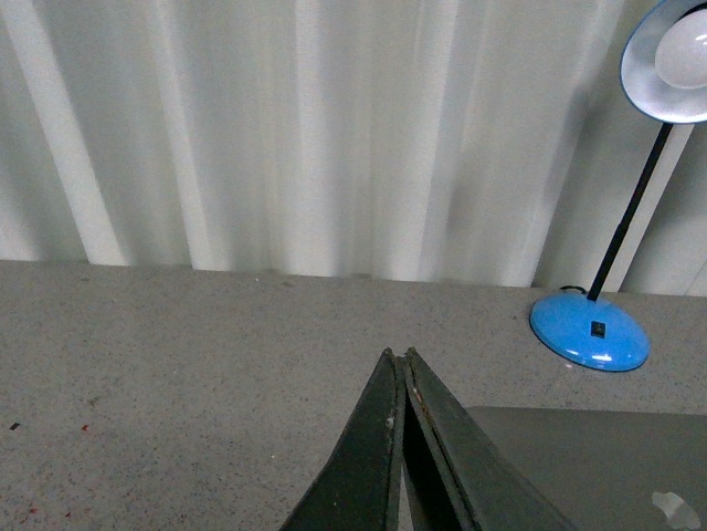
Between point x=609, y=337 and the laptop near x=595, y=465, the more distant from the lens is point x=609, y=337.
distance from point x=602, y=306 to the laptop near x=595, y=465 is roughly 233 mm
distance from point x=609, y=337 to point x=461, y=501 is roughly 535 mm
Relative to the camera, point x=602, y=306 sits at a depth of 557 mm.
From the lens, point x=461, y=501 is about 62 mm away.
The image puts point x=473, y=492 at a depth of 62 mm.
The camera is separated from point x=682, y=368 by 516 mm.
